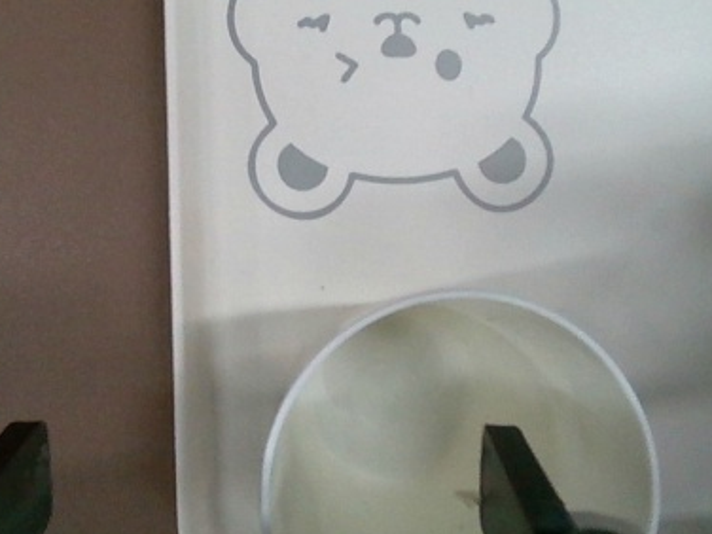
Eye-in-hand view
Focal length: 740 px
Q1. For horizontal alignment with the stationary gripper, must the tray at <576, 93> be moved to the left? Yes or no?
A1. Yes

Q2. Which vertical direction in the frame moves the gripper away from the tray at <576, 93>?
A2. Down

